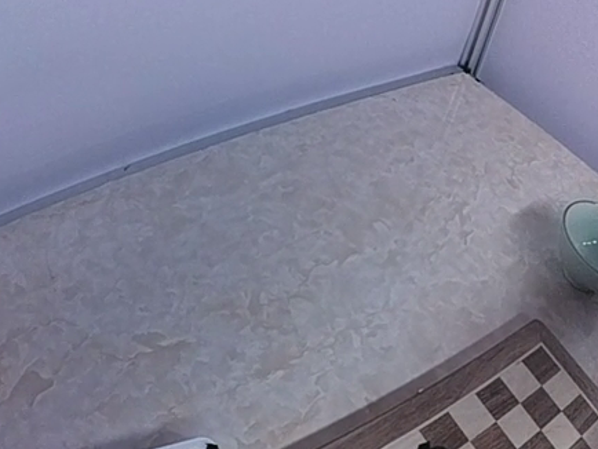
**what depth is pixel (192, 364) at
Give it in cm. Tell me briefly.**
Measured from the camera, pixel (192, 364) is 38 centimetres away.

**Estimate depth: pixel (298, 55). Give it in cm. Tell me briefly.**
Relative to the camera, pixel (298, 55) sits at a depth of 61 centimetres.

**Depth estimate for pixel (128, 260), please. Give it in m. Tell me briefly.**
The distance from the camera to pixel (128, 260) is 0.44 metres.

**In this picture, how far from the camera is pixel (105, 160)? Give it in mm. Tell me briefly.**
The z-distance from the camera to pixel (105, 160) is 540 millimetres.

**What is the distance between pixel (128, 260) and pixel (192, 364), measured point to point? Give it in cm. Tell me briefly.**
Pixel (192, 364) lies at a distance from pixel (128, 260) of about 13 centimetres.

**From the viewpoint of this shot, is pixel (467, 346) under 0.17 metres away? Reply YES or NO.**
NO

